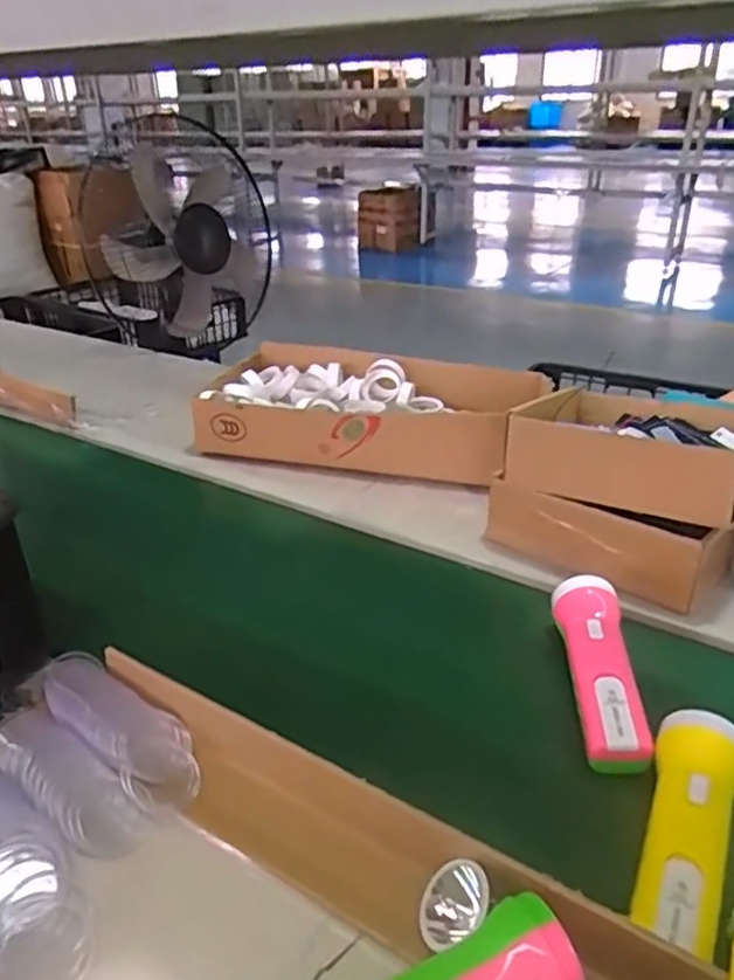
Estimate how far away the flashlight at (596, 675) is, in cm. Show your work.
Edge pixels: (580, 575), (627, 774)
Real size: about 15.4 cm
Size in the image = sqrt((627 - 580)^2 + (774 - 575)^2) = 204 px
Focal length: about 720 px
Distance = focal length * real size / size in the image = 720 * 15.4 / 204 = 54.4 cm
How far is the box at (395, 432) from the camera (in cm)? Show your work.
Edge pixels: (194, 396), (506, 435)
Real size: about 40.5 cm
Size in the image = sqrt((506 - 194)^2 + (435 - 396)^2) = 314 px
Distance = focal length * real size / size in the image = 720 * 40.5 / 314 = 92.9 cm
